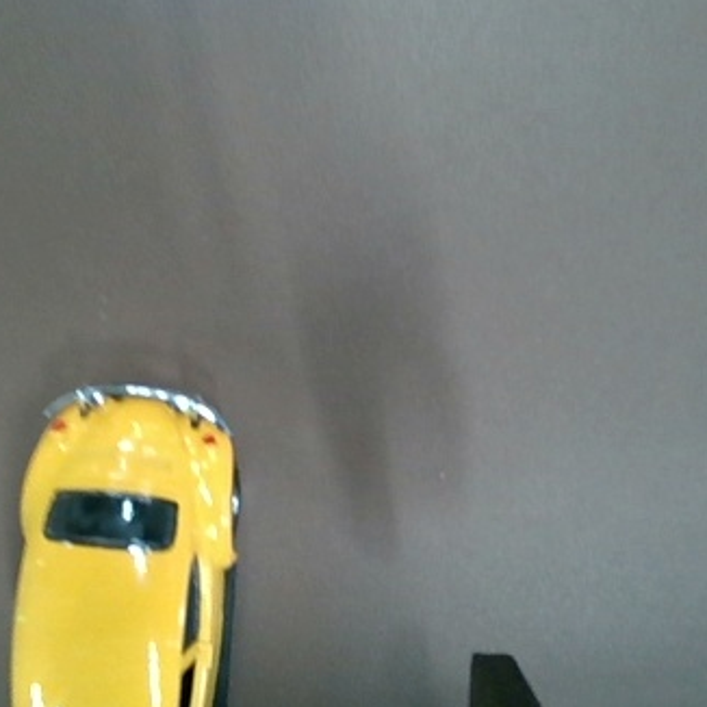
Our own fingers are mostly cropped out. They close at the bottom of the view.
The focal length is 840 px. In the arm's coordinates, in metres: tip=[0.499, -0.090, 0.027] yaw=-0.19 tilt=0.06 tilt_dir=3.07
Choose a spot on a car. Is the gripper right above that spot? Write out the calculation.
Car: at (122, 636)
Going straight down, the gripper lands at: (248, 605)
Gap right in the picture ≈ -0.022 m
Gap up in the picture ≈ 0.007 m (as if seen from straight overhead; perspective puts the point's pixel below the landing spot)
Picture right, in the arm's axes = (cos(yaw), sin(yaw)) = (cos(-0.19), sin(-0.19)) = (0.982, -0.189)
Picture up, in the arm's axes = (-sin(yaw), cos(yaw)) = (0.189, 0.982)
Move = gap right × picture right + gap up × picture up = -0.022 × (0.982, -0.189) + 0.007 × (0.189, 0.982) = (-0.020, 0.011) m
Target = tip + move = (0.499, -0.090) + (-0.020, 0.011) = (0.479, -0.079) m
Distance to move = √((-0.020)² + 0.011²) = 0.023 m
Lined up (within 0.02 m)? 0.023 ≥ 0.02, so no
